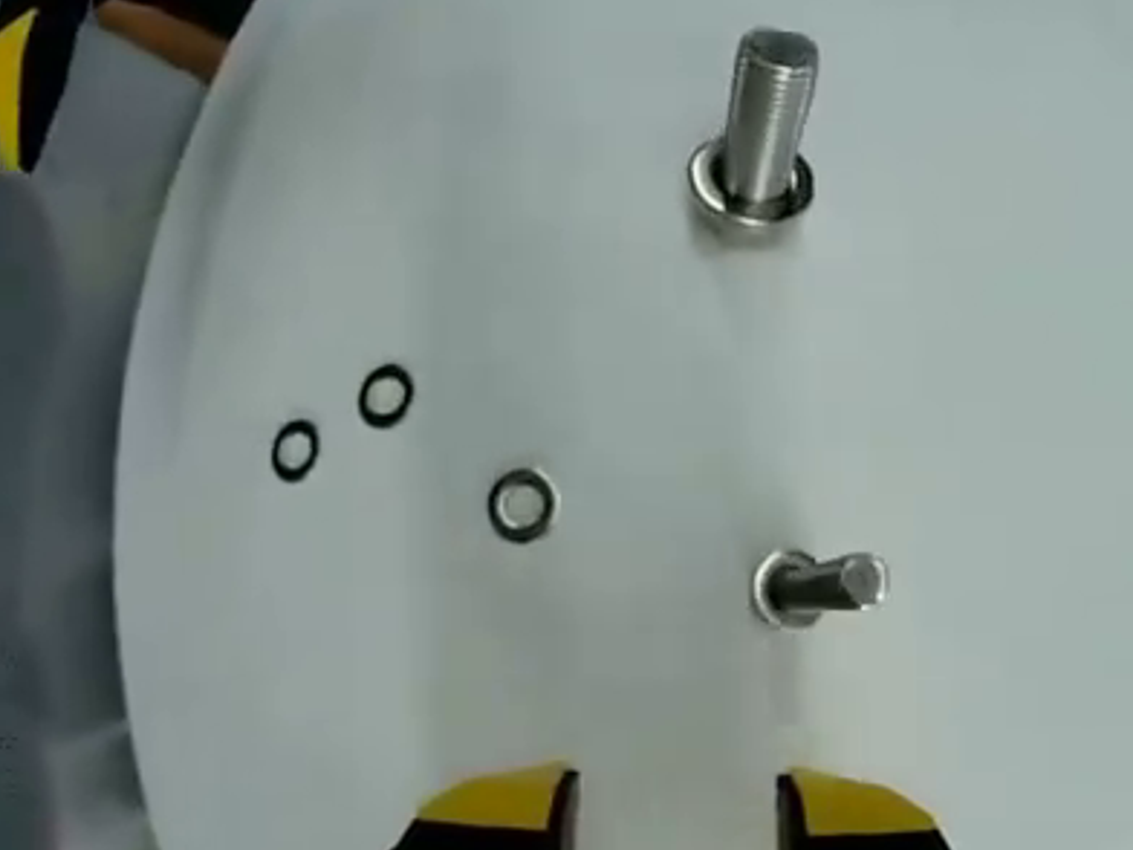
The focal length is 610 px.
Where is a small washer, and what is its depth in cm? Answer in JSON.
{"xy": [524, 501], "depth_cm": 15.6}
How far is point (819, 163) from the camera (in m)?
0.173
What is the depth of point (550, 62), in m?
0.183
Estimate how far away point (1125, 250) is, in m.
0.170
